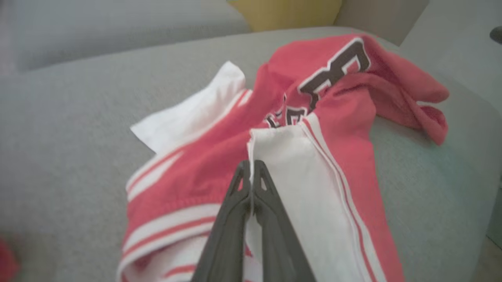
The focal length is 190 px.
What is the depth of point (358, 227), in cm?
12.3
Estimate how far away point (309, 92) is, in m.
0.171
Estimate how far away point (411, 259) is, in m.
0.154
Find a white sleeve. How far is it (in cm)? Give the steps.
Location: (175, 125)
Endpoints: (146, 144), (244, 77)
Size in pixels = sqrt((244 - 146)**2 + (144 - 77)**2) = 119 px
Physical size ~ 11.6 cm
Depth = focal length * physical size / size in pixels = 190 * 11.6 / 119 = 18.5 cm
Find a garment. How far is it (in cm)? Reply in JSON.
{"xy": [243, 122], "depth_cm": 15.9}
